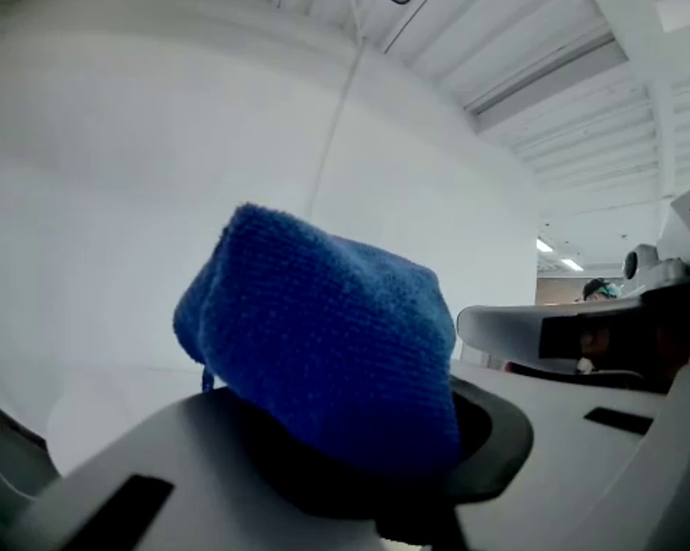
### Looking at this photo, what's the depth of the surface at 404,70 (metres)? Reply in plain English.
About 0.999 m.

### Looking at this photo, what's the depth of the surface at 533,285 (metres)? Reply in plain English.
About 1.461 m.

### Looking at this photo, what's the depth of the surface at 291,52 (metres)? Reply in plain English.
About 0.772 m.

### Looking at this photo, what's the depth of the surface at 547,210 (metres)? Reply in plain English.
About 2.093 m.

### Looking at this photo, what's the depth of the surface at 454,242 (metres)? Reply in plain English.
About 1.125 m.

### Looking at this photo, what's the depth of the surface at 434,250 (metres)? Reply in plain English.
About 1.074 m.

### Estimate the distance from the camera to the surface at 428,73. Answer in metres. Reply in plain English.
It's about 1.015 m away.

